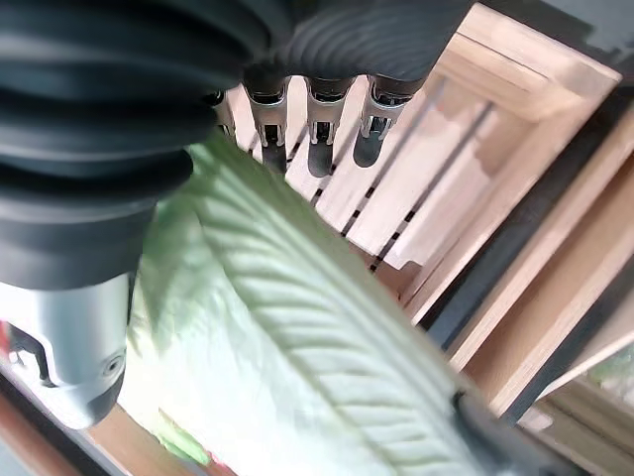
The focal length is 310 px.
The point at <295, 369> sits 10 cm from the camera.
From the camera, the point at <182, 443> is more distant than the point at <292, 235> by 4 cm.
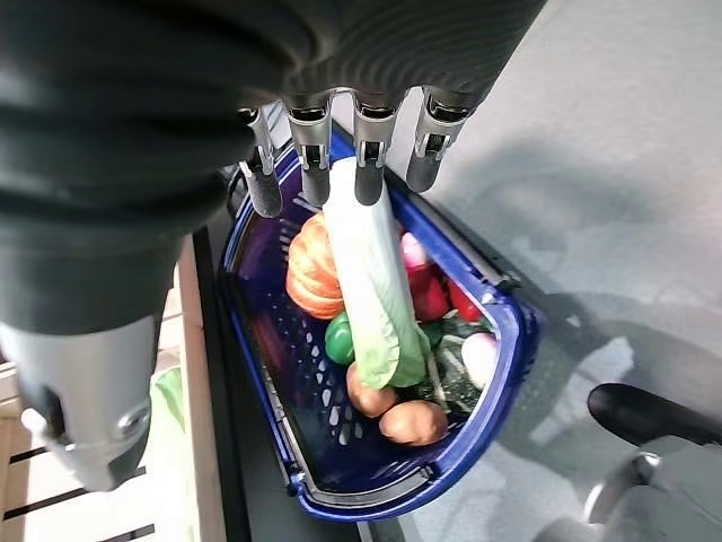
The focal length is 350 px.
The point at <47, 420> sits 7 cm from the camera.
